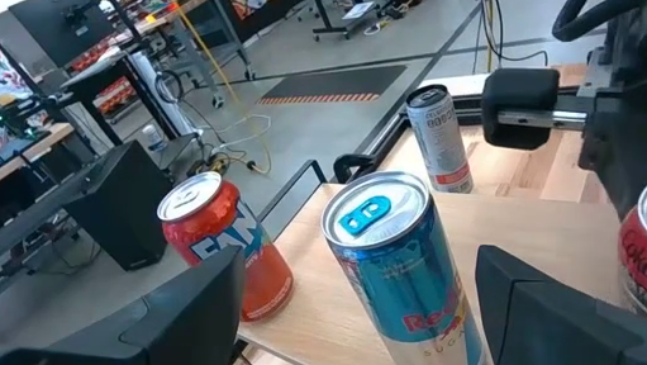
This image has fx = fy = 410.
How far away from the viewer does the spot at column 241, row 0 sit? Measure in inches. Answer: 210.4 inches
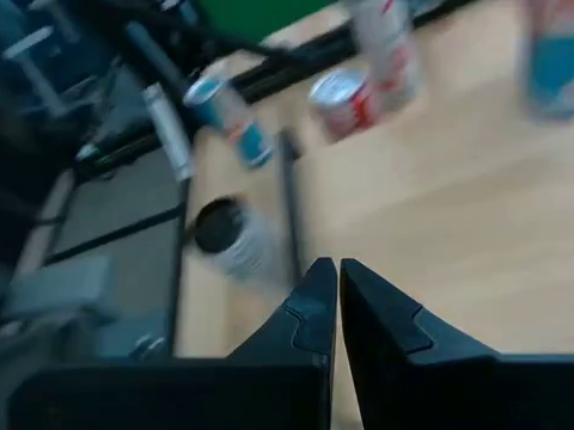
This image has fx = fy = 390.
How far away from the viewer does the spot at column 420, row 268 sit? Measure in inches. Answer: 8.8 inches
